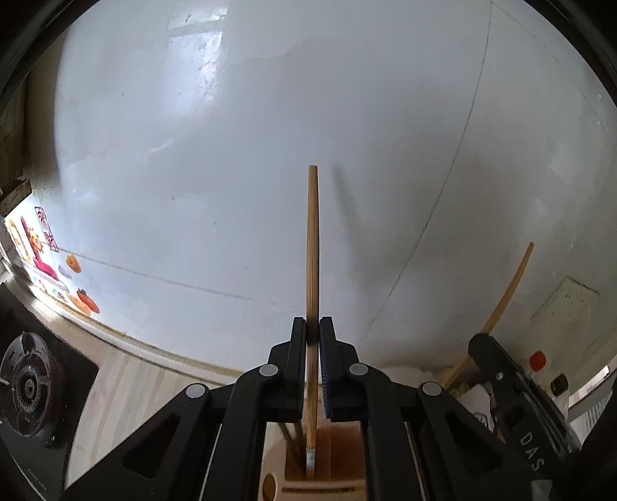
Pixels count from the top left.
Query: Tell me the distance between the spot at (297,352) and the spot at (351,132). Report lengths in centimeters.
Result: About 11.4 cm
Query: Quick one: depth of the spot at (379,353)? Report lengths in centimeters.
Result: About 25.3 cm
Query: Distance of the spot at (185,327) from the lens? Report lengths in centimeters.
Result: About 25.1 cm
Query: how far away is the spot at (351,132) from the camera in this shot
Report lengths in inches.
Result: About 4.6 in
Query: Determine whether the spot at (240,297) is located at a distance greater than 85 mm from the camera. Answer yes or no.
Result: Yes
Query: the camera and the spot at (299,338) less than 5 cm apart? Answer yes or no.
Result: No
